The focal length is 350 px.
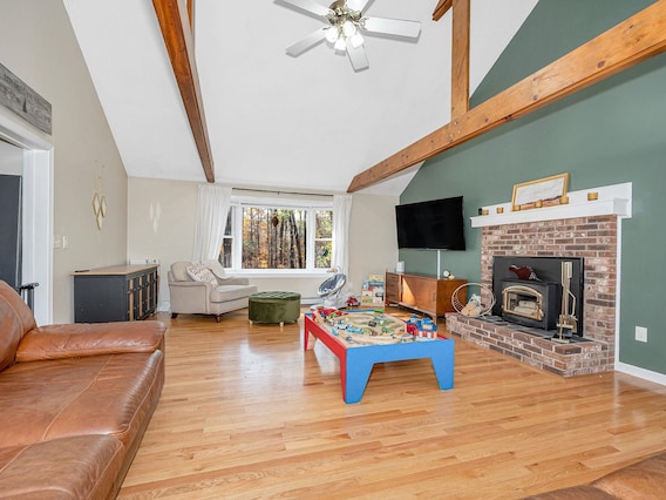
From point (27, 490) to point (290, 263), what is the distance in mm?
5730

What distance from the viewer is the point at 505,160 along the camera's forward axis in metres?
4.31

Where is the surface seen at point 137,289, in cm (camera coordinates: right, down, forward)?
(-231, 47, 427)

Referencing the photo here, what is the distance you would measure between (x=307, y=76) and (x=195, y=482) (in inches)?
167

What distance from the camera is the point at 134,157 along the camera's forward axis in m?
5.29

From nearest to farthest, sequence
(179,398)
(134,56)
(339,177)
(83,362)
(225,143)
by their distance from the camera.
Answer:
(83,362), (179,398), (134,56), (225,143), (339,177)

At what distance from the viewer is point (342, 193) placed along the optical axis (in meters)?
6.57

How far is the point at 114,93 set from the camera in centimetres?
425

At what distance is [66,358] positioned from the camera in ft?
6.30

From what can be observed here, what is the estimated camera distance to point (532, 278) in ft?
12.1

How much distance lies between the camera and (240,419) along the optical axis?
7.06ft

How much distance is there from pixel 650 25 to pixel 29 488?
3.13 m

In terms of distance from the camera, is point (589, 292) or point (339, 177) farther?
point (339, 177)

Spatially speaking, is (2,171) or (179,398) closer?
(179,398)

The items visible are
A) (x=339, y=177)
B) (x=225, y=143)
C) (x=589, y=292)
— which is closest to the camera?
(x=589, y=292)

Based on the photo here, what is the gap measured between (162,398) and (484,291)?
3.75 meters

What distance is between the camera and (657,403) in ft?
7.74

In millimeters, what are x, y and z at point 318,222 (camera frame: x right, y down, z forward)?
(-270, -524, 6717)

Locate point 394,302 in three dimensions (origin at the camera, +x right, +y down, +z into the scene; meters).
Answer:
(1.09, 0.92, 6.22)

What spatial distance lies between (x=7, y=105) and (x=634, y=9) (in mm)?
4962

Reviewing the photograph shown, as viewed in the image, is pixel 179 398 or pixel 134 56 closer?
pixel 179 398

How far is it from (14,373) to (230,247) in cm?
464

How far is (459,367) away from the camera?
3.09m
